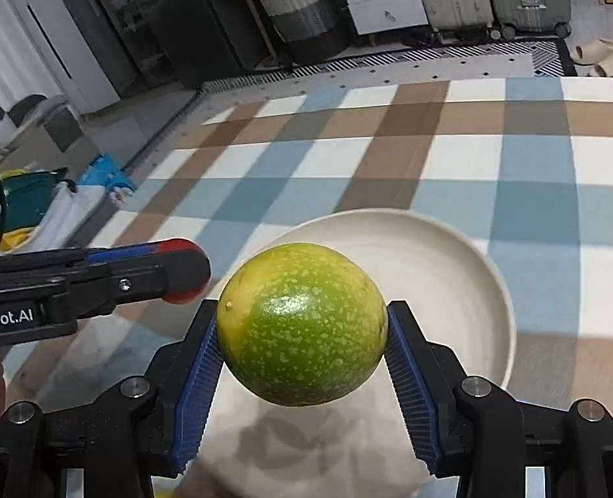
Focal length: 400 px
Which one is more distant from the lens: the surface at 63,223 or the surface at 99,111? The surface at 99,111
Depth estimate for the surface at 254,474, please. About 0.19 metres
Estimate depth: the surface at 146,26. About 2.18 metres
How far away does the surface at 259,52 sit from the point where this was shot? About 2.08 metres
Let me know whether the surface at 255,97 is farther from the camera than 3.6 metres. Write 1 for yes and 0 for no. 0
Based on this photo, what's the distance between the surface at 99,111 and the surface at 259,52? About 1.81 metres
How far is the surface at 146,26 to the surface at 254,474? About 2.73 metres
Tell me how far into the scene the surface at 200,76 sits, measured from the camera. About 2.20 metres
